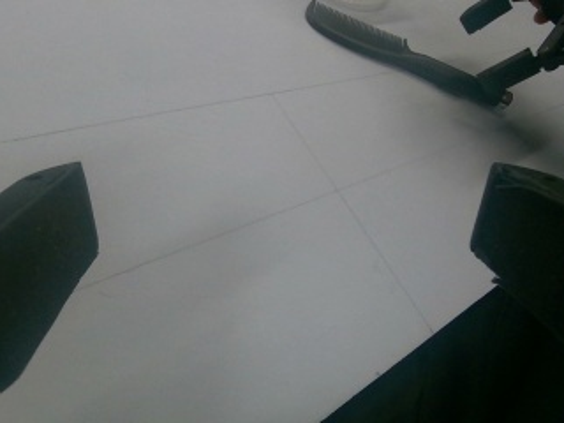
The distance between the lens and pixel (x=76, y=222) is 7.7 centimetres.
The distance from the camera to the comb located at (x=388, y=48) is 37.2 centimetres.
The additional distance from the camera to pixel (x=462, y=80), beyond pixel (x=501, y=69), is 6.2 centimetres.
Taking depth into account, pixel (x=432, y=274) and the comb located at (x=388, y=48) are 22.7 centimetres apart.
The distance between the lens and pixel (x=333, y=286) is 22.7 centimetres.
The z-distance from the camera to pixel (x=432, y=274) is 26.1 centimetres.
